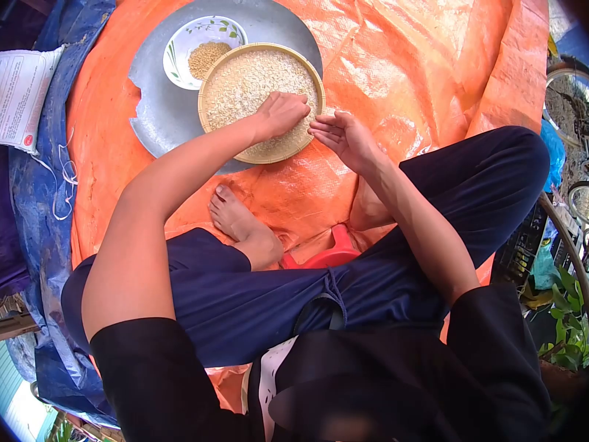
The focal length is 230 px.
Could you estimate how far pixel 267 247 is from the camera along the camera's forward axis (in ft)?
1.62

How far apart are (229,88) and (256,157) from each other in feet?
0.55

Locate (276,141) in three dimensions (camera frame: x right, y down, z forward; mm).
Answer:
(-40, -175, 480)

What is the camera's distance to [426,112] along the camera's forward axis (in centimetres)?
51.7

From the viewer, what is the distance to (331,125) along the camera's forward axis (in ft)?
1.31

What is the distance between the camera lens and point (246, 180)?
532 millimetres

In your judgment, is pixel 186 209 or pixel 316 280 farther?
pixel 186 209

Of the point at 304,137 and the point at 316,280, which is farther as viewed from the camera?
the point at 304,137

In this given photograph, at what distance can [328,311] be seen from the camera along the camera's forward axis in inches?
13.56

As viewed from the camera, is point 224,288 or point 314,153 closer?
point 224,288

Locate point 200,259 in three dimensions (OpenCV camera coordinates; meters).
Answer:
(-0.136, 0.057, 0.306)

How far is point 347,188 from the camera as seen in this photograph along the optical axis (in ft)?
1.89

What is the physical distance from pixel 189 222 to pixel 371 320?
475 millimetres

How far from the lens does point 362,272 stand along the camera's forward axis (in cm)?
37.1

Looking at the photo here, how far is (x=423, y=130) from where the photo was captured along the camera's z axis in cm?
54.0

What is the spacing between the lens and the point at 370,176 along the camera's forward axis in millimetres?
337

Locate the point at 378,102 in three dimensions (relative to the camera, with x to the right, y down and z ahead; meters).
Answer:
(0.221, -0.305, 0.500)

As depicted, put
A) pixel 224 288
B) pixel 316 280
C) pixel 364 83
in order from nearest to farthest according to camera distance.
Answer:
pixel 224 288 < pixel 316 280 < pixel 364 83

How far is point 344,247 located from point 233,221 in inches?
10.65

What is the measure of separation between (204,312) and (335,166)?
0.47m

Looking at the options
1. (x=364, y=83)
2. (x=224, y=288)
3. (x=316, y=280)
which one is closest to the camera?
(x=224, y=288)

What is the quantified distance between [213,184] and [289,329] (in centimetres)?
38.9

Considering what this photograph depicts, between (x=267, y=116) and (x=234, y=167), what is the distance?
177 mm
